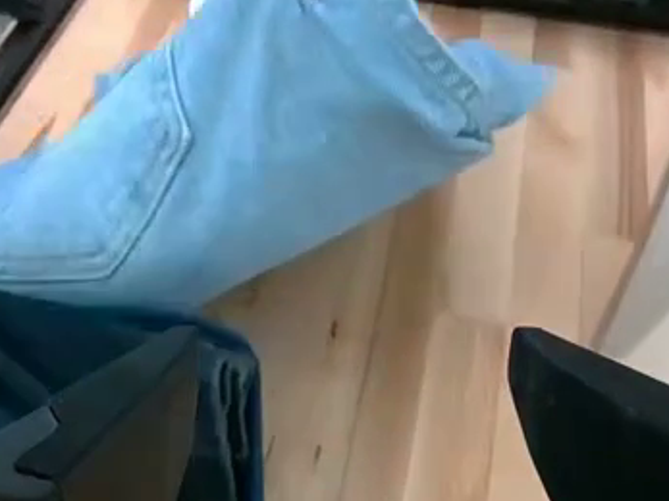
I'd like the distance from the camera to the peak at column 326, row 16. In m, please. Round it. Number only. 0.20
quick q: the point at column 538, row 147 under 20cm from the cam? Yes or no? no
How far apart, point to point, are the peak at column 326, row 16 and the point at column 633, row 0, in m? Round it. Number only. 0.43
